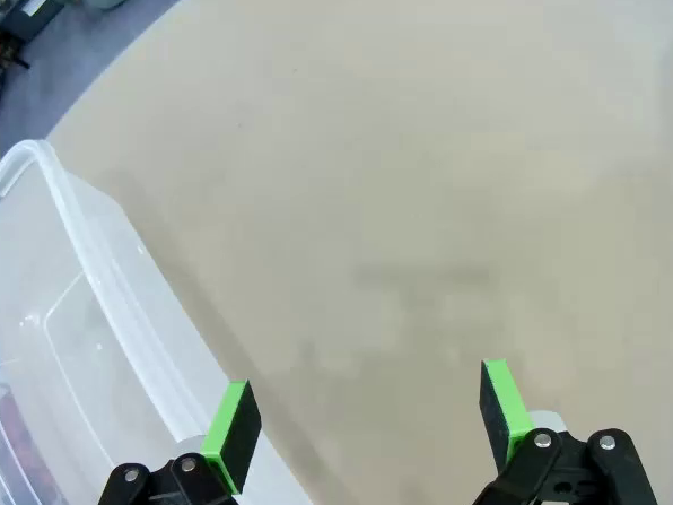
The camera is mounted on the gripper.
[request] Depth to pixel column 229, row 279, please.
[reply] 272 mm
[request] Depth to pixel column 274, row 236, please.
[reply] 269 mm
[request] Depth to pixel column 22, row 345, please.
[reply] 308 mm
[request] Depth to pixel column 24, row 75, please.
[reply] 1607 mm
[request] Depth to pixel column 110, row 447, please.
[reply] 273 mm
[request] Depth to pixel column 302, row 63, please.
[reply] 284 mm
